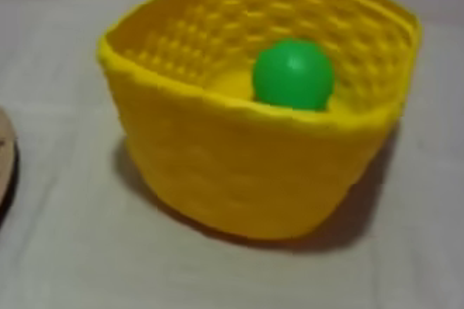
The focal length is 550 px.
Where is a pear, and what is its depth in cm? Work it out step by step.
Location: (291, 76)
Opposite edges: (252, 74), (332, 74)
Size in the image = 332 − 252 = 80 px
Real size ≈ 5.8 cm
Depth = focal length × real size ÷ size in the image = 550 × 5.8 ÷ 80 = 39.9 cm
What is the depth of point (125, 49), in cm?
33.7
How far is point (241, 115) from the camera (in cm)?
26.1
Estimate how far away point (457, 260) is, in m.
0.337
